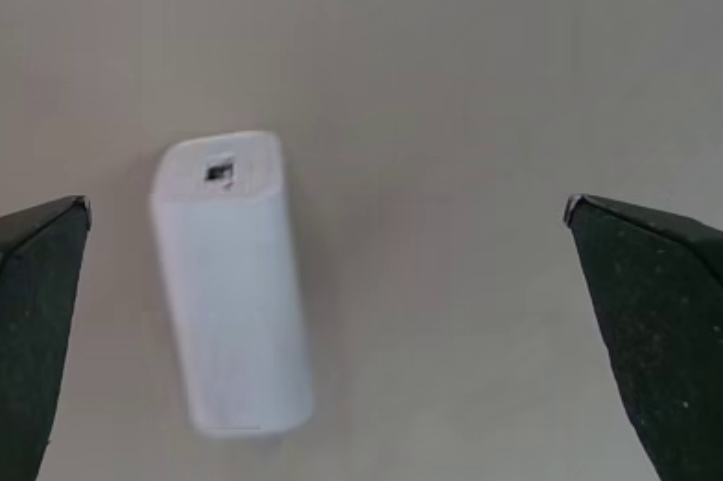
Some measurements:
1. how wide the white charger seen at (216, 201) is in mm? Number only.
21
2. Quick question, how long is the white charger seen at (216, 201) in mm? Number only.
52
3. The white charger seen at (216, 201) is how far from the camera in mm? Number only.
111
